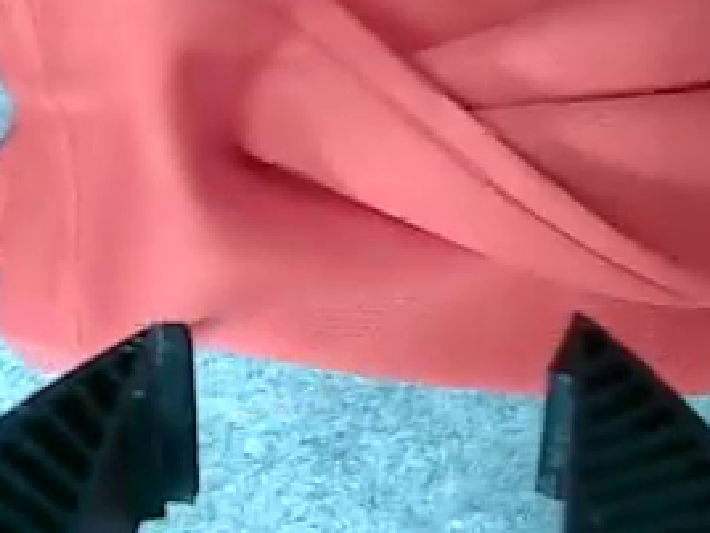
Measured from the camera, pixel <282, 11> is 6.3 inches away.
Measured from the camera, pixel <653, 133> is 6.8 inches away.
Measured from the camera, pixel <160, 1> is 6.1 inches away.
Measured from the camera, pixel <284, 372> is 8.5 inches away.
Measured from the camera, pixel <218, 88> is 6.3 inches away.
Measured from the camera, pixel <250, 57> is 6.3 inches away.
